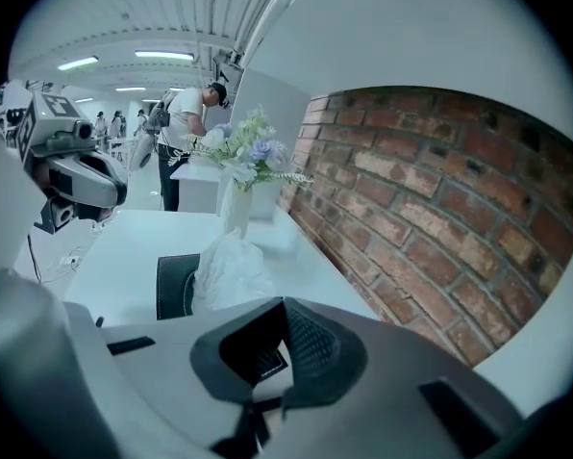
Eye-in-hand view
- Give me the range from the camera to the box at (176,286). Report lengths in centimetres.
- The camera is separated from the box at (176,286) by 15.6 centimetres.
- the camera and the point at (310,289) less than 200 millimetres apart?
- No
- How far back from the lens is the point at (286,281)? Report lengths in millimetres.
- The point at (286,281) is at a depth of 356 millimetres.
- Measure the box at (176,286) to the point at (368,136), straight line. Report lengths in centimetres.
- From the box at (176,286) to the point at (368,136) it is 49.7 centimetres.
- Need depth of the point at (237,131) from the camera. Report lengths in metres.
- The camera is separated from the point at (237,131) by 0.250 metres.
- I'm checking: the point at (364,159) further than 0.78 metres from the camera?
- No
